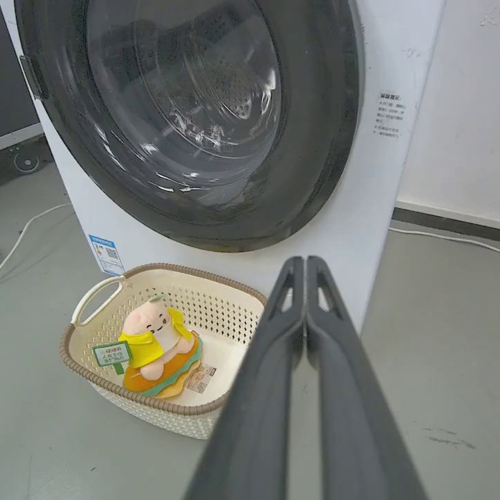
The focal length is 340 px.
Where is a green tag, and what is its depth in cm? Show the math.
Position in the image: (112, 353)
Endpoints: (97, 362), (130, 356)
Apparent size = sqrt((130 - 97)^2 + (362 - 356)^2) = 34 px
Real size: about 4.9 cm
Distance = focal length * real size / apparent size = 340 * 4.9 / 34 = 49.0 cm
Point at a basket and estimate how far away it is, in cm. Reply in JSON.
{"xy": [219, 304], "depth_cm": 65.4}
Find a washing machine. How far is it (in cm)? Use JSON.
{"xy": [229, 106], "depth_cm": 49.2}
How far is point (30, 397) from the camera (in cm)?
59.1
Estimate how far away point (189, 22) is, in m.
0.44
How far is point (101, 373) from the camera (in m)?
0.54
